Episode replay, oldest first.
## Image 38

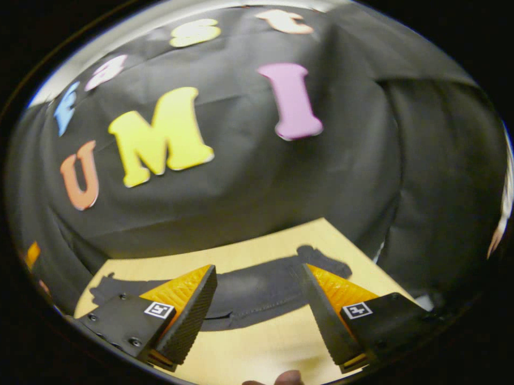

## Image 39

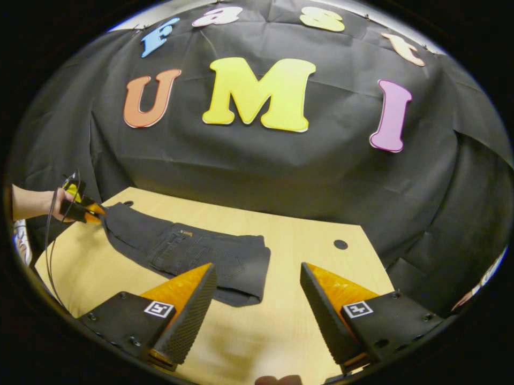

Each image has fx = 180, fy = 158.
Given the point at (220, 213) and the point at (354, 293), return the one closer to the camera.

The point at (354, 293) sits closer.

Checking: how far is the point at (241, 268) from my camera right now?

I'd estimate 368mm.

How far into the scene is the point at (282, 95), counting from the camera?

461mm, roughly.

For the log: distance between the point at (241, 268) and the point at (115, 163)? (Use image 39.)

My estimate is 968mm.

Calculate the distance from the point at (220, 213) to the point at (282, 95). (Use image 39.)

Just about 527mm.

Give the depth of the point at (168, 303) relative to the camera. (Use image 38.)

Its depth is about 68mm.

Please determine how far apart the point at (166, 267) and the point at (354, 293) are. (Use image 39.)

Approximately 385mm.

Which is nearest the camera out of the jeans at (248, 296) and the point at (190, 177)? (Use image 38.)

Looks like the jeans at (248, 296).

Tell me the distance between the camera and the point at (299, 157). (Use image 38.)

It's about 532mm away.

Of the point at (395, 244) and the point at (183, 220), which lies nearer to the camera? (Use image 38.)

The point at (183, 220) is closer.

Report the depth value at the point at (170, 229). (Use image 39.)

I'd say 484mm.

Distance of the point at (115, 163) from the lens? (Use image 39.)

Looks like 739mm.

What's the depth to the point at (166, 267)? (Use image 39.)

Estimated at 322mm.

